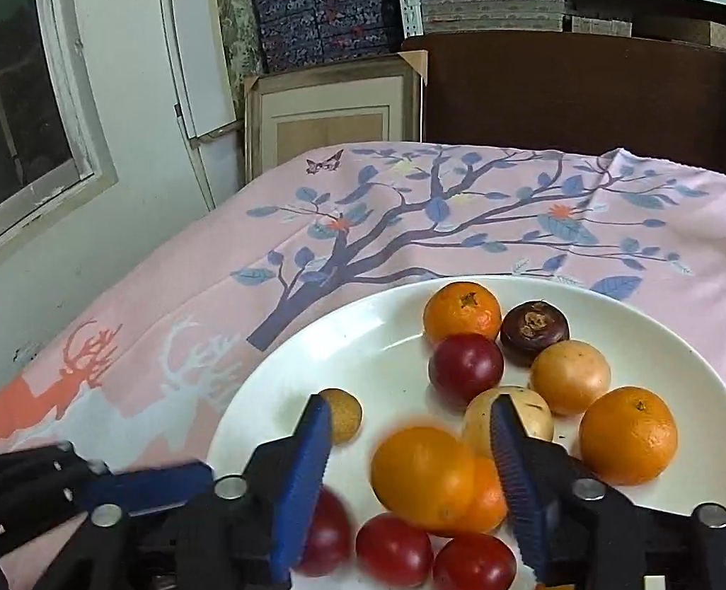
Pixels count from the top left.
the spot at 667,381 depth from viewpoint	18.7 centimetres
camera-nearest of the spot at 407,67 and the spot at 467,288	the spot at 467,288
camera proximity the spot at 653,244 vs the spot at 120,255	the spot at 653,244
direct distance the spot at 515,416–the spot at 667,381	14.7 centimetres
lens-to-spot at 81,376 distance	30.9 centimetres
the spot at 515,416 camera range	10.5 centimetres
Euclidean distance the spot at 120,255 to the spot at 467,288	124.8 centimetres
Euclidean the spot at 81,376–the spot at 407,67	107.5 centimetres
